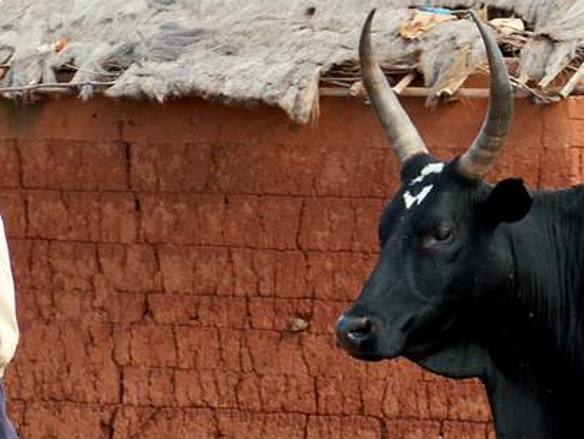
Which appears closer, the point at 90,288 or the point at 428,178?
the point at 428,178

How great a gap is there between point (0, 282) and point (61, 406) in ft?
31.2

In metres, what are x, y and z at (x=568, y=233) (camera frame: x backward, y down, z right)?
(-11.61, 0.04, 0.88)

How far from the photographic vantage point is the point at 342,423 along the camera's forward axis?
22.7 m

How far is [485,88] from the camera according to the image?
2160 centimetres

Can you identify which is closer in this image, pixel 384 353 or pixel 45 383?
pixel 384 353

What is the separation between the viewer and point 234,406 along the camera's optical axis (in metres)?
23.2

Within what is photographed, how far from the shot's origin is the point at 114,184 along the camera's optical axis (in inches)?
934

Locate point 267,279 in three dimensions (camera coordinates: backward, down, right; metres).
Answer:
(-22.84, 0.37, -0.15)

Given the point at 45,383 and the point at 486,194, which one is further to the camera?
the point at 45,383

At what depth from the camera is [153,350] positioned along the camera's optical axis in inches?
931

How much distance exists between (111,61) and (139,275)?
4.61 ft

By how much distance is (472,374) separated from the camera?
1165 cm

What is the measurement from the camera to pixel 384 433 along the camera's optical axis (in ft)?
73.8

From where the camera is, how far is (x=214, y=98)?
2224 centimetres

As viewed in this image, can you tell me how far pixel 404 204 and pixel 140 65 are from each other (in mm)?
11534

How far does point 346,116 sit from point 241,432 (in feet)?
7.47

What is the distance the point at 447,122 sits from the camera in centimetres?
2169

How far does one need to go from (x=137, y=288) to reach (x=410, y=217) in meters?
12.3

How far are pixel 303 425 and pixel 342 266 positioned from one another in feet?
3.75

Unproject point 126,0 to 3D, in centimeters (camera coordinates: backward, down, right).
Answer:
(-2470, -147, -111)
